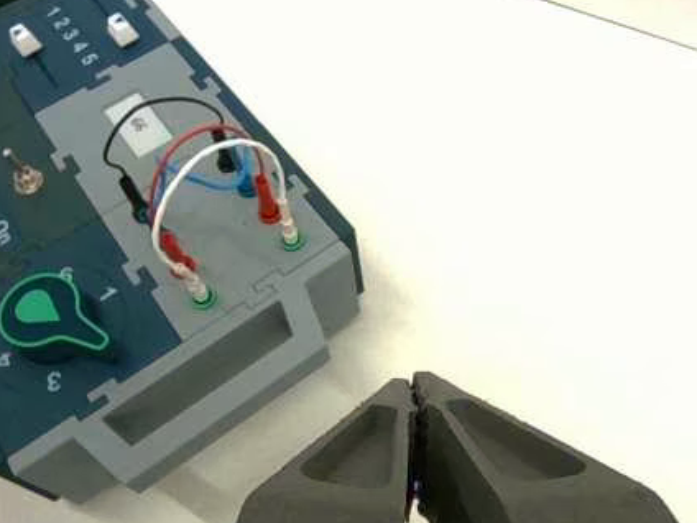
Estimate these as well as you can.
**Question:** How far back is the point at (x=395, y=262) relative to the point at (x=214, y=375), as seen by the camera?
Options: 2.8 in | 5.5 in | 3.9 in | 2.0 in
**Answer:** 3.9 in

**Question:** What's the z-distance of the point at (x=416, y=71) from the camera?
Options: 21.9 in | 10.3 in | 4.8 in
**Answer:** 21.9 in

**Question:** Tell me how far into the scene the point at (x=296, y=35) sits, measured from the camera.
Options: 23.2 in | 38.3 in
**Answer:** 23.2 in

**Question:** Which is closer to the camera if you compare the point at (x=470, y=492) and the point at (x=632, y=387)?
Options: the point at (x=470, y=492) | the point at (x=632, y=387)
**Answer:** the point at (x=470, y=492)

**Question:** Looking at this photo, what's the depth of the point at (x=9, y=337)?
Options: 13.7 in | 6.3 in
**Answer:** 13.7 in

